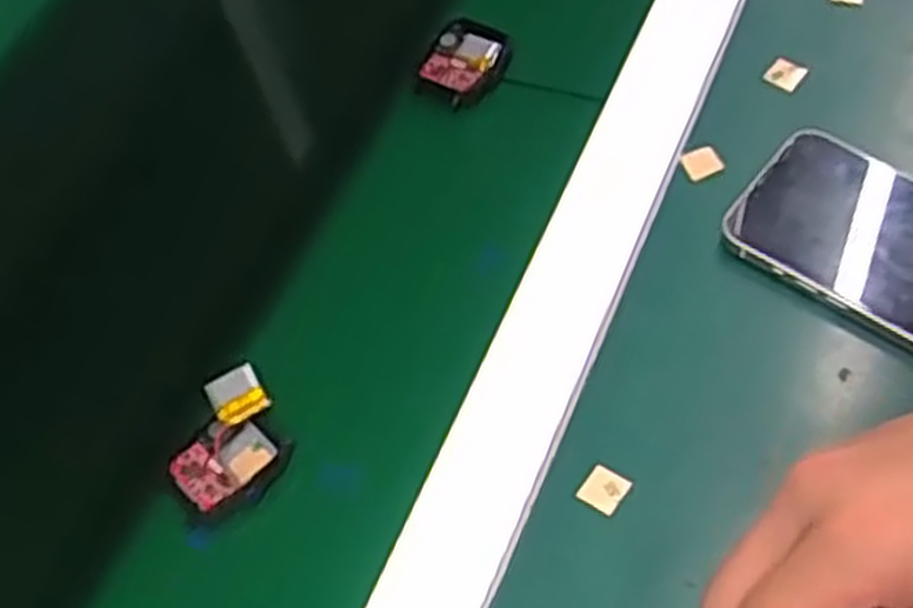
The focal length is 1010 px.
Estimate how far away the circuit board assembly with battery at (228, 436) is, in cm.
39.1
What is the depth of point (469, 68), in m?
0.476
